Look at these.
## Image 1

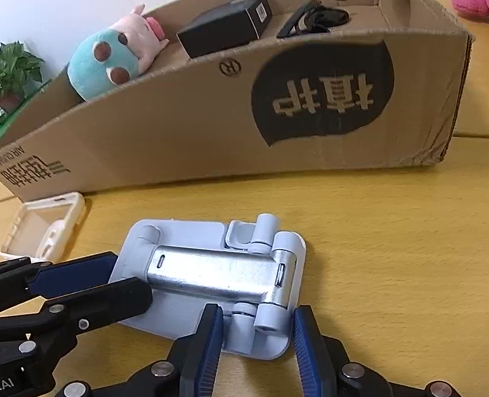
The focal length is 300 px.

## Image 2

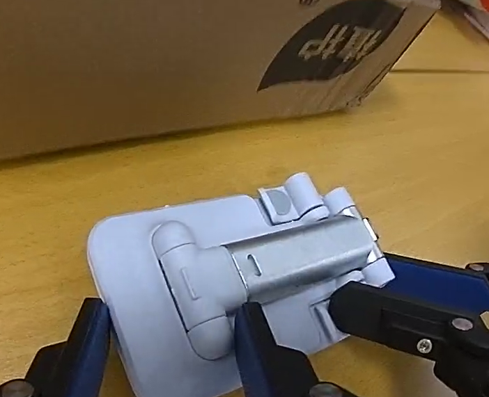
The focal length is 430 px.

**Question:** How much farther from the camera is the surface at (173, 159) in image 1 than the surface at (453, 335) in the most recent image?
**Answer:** 2.9 inches

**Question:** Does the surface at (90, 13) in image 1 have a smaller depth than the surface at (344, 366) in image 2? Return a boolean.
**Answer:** false

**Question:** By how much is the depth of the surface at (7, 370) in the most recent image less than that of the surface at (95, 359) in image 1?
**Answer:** 1.4 inches

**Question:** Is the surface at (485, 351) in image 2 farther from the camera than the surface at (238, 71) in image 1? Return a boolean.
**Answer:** false

